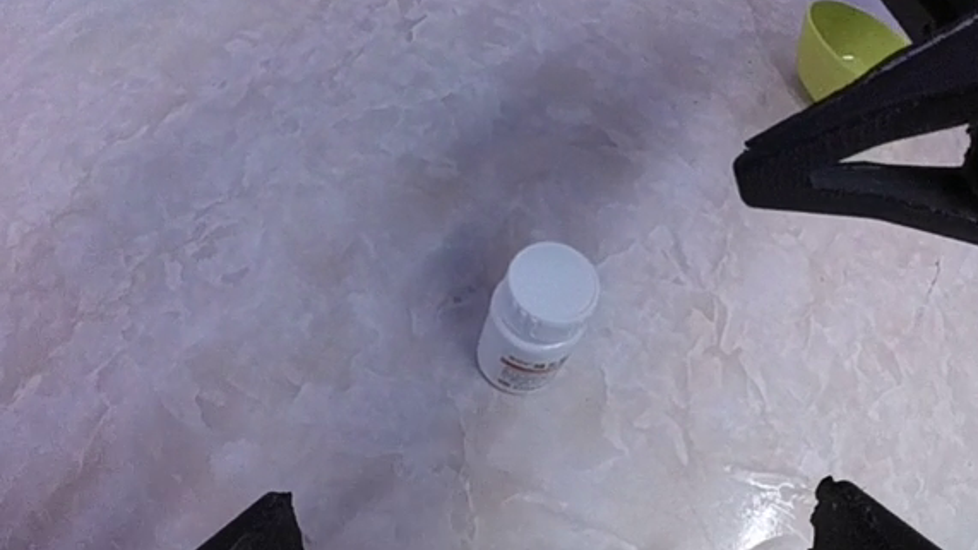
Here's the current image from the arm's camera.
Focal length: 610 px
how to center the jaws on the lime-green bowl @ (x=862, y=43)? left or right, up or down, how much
0.233 m right / 0.037 m up.
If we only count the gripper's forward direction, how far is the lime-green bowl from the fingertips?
~0.353 m.
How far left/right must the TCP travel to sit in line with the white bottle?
0.002 m left.
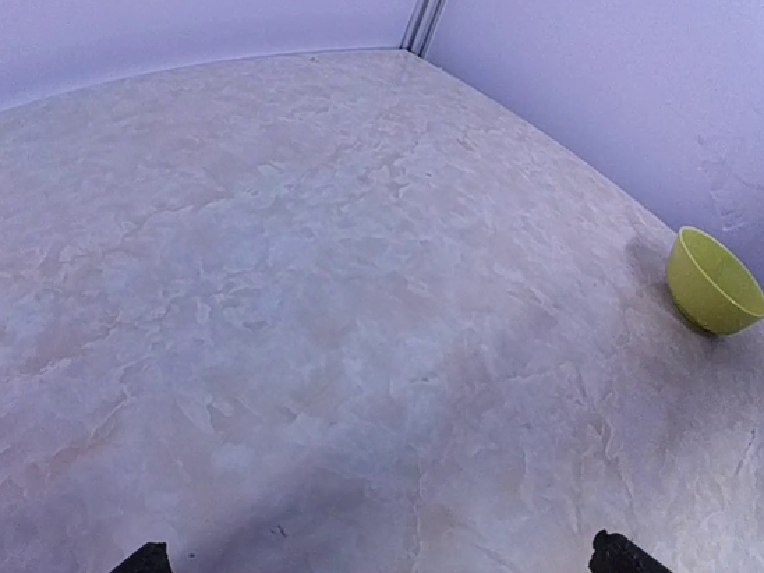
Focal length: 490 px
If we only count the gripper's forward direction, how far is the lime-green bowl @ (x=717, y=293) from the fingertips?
~0.246 m.
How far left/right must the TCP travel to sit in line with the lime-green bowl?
0.274 m right.
